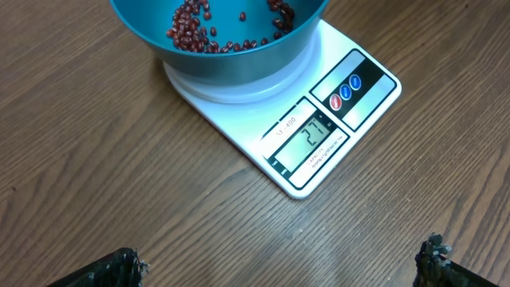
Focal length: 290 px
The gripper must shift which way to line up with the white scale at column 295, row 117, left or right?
Right.

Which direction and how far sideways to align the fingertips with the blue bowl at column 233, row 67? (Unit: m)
Left 0.033 metres.

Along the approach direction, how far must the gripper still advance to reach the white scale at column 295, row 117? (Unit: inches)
7.0 inches.

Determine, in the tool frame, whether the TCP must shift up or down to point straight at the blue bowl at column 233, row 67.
Up.

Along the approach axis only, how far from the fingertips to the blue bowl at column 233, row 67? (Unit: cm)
13.9 centimetres.

